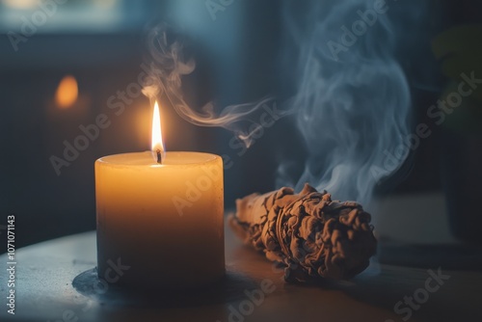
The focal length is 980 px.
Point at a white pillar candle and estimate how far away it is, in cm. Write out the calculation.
Position in the image: (160, 219)
Opposite edges: (153, 145), (171, 287)
Span in the image = √((171 − 153)² + (287 − 145)²) = 143 px
Actual span ≈ 7.9 cm
Depth = focal length × actual span ÷ span in the image = 980 × 7.9 ÷ 143 = 54.1 cm
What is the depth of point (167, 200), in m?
0.536
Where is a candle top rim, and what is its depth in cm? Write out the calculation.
Position in the image: (151, 161)
Opposite edges: (95, 161), (220, 157)
Span in the image = √((220 − 95)² + (161 − 157)²) = 125 px
Actual span ≈ 7.3 cm
Depth = focal length × actual span ÷ span in the image = 980 × 7.3 ÷ 125 = 57.2 cm
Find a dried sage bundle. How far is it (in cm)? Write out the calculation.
Position in the image: (307, 233)
Opposite edges: (231, 216), (374, 251)
Span in the image = √((374 − 231)² + (251 − 216)²) = 147 px
Actual span ≈ 8.1 cm
Depth = focal length × actual span ÷ span in the image = 980 × 8.1 ÷ 147 = 54.0 cm
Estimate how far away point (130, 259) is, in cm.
54.0
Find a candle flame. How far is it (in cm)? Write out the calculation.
Position in the image: (157, 135)
Opposite edges: (156, 101), (158, 162)
Span in the image = √((158 − 156)² + (162 − 101)²) = 61 px
Actual span ≈ 3.5 cm
Depth = focal length × actual span ÷ span in the image = 980 × 3.5 ÷ 61 = 56.2 cm
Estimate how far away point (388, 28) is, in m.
0.818
